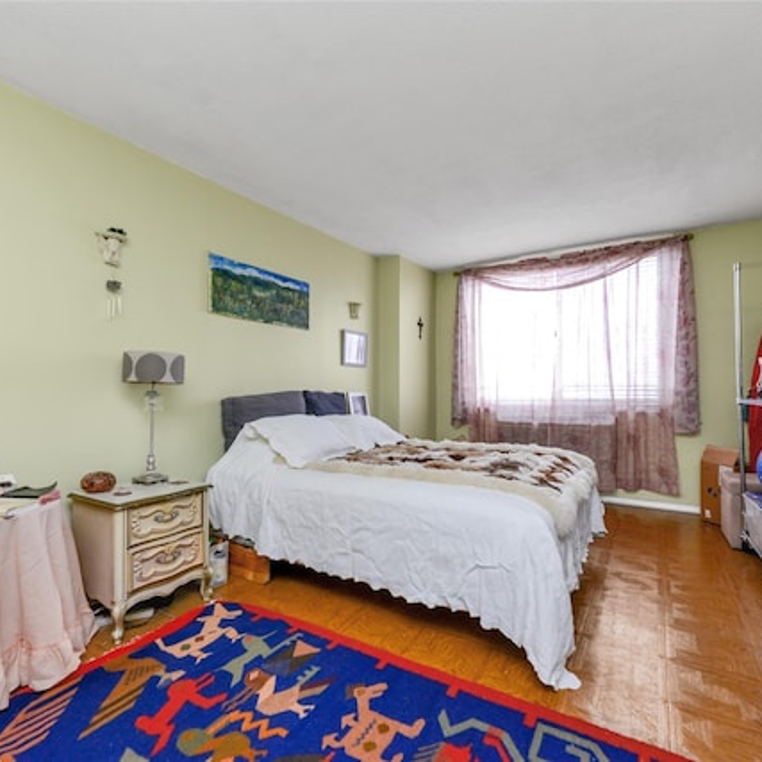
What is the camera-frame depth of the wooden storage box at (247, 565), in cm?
270.3
